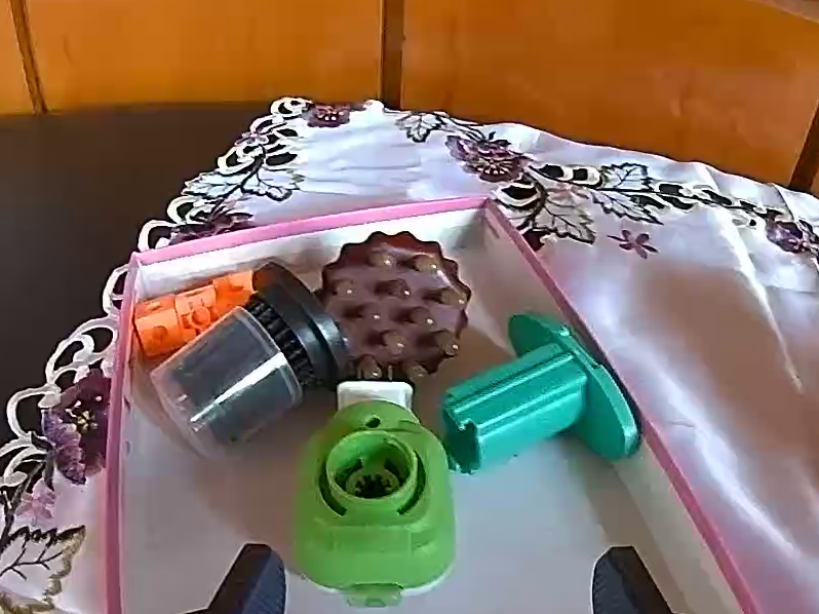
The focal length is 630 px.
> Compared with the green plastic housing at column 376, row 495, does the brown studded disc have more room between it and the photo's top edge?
no
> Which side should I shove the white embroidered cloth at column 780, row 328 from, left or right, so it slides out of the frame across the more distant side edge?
right
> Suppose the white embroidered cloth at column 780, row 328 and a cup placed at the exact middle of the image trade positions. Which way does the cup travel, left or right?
right
